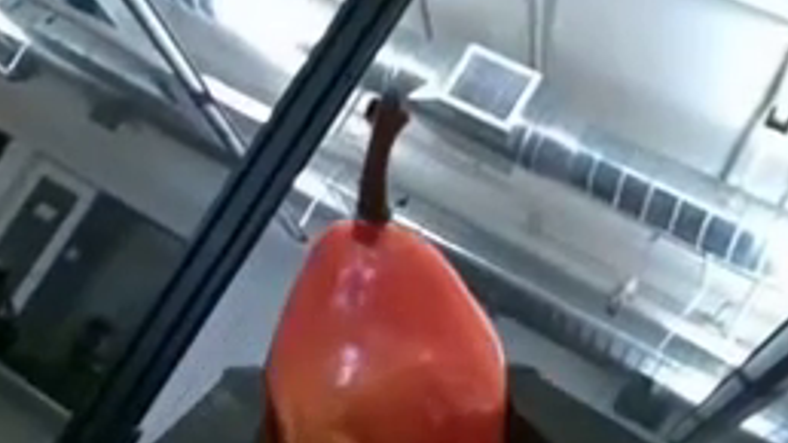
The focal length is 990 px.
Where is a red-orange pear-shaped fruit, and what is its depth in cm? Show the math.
Location: (383, 368)
Edges: (276, 339), (496, 339)
Size in the image = 496 − 276 = 220 px
Actual size ≈ 2.2 cm
Distance = focal length × actual size ÷ size in the image = 990 × 2.2 ÷ 220 = 9.9 cm
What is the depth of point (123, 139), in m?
5.306
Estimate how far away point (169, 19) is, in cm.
483.0
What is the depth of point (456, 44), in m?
4.117
